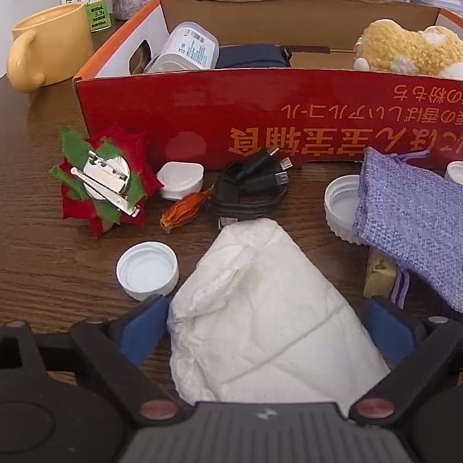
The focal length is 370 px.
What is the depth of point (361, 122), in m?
0.205
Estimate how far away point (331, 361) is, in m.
0.129
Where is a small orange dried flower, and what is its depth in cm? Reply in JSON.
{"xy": [186, 210], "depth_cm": 19.1}
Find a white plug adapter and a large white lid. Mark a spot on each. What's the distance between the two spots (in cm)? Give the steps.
White plug adapter: at (181, 178), depth ~ 20.7 cm
Large white lid: at (342, 202), depth ~ 19.4 cm
Gap in the image plane ~ 9.0 cm
Depth gap = 20.7 - 19.4 = 1.3 cm
Straight-line distance = sqrt(gap in the image plane**2 + depth gap**2) = sqrt(9.0**2 + 1.3**2) = 9.1 cm
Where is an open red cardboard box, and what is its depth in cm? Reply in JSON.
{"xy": [320, 113], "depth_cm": 20.0}
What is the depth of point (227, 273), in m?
0.150
